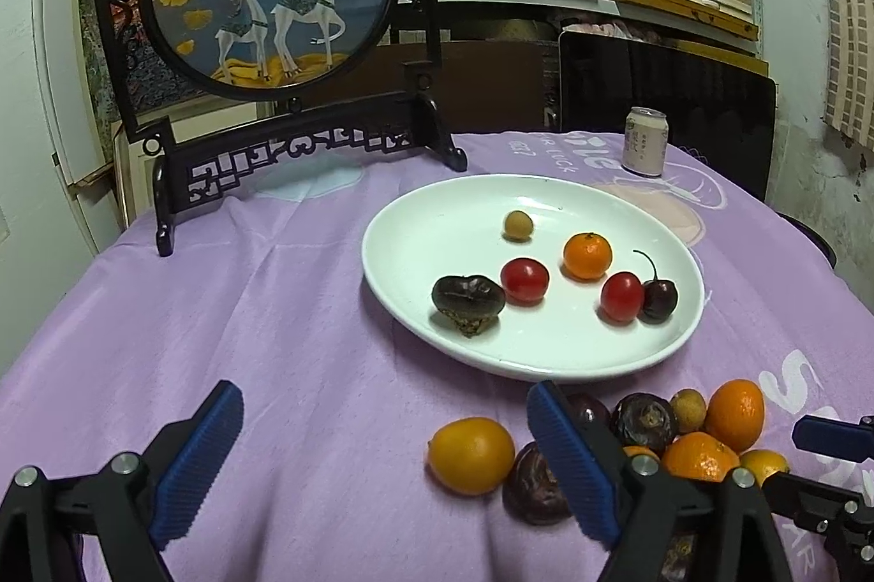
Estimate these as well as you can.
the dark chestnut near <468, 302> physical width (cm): 4.1
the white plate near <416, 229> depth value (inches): 12.9
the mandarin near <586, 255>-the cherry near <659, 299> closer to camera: cherry
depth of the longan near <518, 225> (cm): 31.4
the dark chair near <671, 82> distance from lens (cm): 86.5
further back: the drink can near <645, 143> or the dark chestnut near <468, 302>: drink can
